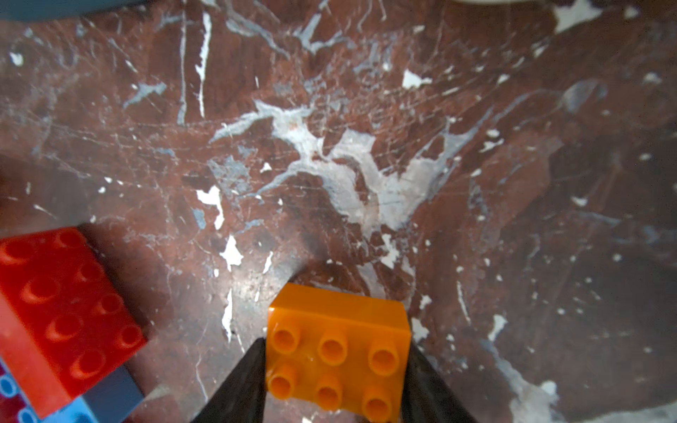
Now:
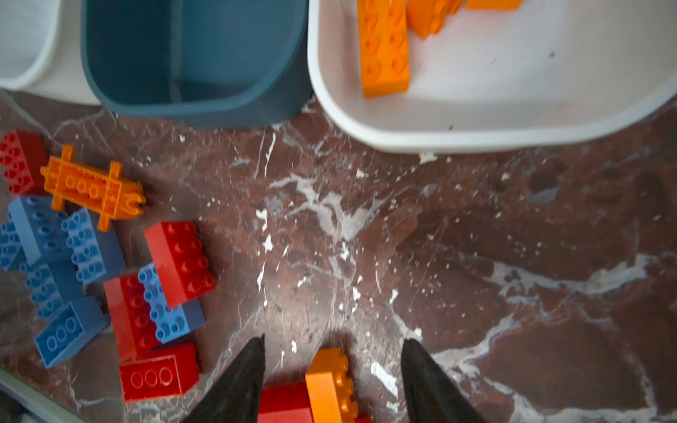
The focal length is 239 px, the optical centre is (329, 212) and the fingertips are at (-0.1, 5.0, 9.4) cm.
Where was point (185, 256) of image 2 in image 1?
[56, 305]
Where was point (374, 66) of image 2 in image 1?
out of view
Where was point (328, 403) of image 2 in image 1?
out of view
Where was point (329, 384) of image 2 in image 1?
out of view
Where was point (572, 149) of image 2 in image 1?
out of view
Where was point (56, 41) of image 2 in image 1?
out of view
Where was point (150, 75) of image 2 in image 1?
out of view
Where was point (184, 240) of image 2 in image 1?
[51, 270]
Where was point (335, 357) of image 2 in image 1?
out of view
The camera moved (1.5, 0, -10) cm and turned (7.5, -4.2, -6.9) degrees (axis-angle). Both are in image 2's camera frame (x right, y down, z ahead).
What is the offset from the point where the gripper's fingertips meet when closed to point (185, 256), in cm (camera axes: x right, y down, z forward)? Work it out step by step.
Match in image 1: (56, 305)
Lens distortion: small
With the camera's turn undone = (56, 305) rotated by (-7.5, 4.2, 6.9) degrees = (71, 301)
Parallax in x = 71 − 185 = -114 px
Pixels from centre = 71 − 329 = -258 px
Depth = (focal length × move right − pixels from centre × move ahead) / parallax = (239 × 1.5 − (-258) × (-10)) / (-114) = (358.5 − 2580) / (-114) = -2221.5 / (-114) = 19.5 cm
Right of the camera ≈ -11.7 cm
Down from the camera ≈ 3.3 cm
Offset = (right, down, depth) − fingertips = (-11.7, 3.3, 19.5) − (-0.1, 5.0, 9.4) = (-11.6, -1.7, 10.1) cm
Would closing now pinch that exact spot? no
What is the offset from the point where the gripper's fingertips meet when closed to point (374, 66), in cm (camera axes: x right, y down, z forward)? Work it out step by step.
Match in image 1: out of view, so can't triangulate
Estimated depth ≈ 15.7 cm
Right of the camera ≈ 3.0 cm
Down from the camera ≈ -9.0 cm
Offset = (right, down, depth) − fingertips = (3.0, -9.0, 15.7) − (-0.1, 5.0, 9.4) = (3.1, -14.0, 6.3) cm
Would closing now pinch that exact spot? no
